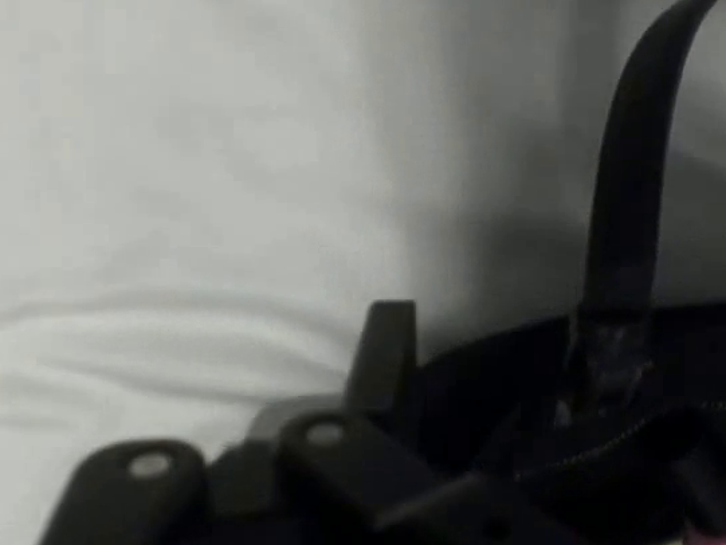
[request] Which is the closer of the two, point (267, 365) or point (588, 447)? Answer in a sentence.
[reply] Comparing point (267, 365) and point (588, 447), the smaller distance from the camera belongs to point (588, 447).
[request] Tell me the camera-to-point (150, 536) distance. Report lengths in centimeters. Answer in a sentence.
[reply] In camera coordinates, point (150, 536) has a depth of 10.2 cm.
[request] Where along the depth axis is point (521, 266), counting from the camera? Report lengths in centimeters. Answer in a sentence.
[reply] Along the camera's viewing axis, point (521, 266) is 31.8 cm out.
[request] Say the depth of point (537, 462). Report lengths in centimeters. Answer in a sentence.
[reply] The distance from the camera to point (537, 462) is 23.6 cm.
